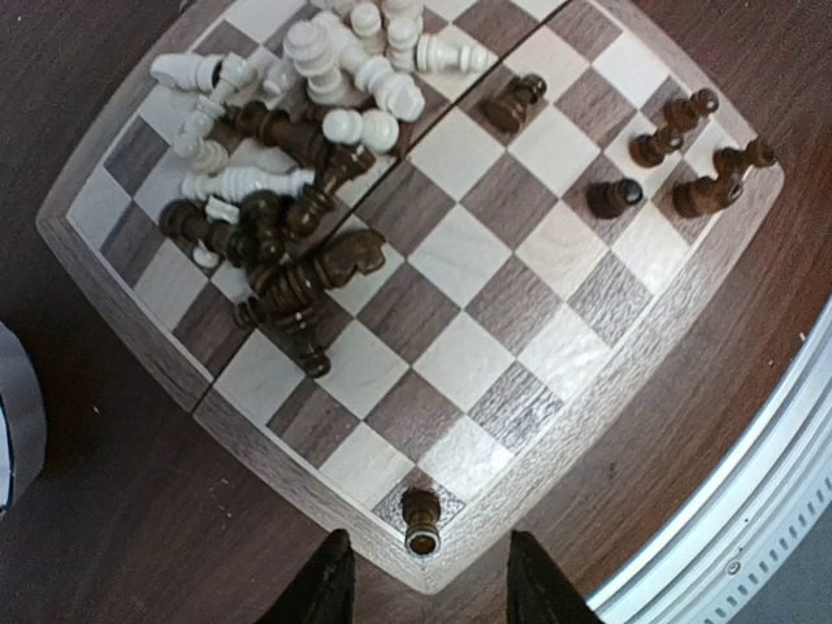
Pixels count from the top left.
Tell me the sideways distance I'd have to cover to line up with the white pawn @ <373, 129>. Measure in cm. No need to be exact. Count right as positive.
-2

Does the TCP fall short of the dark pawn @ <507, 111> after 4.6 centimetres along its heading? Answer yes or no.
Yes.

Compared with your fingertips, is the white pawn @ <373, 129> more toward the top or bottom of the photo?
Top.

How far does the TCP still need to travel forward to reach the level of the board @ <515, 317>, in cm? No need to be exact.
10

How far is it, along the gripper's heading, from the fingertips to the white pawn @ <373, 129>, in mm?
93

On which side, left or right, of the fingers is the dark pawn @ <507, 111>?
right

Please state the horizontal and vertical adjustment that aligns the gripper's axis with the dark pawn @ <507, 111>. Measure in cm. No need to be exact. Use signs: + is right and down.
(3, -10)

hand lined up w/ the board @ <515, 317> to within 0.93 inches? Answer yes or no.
No.

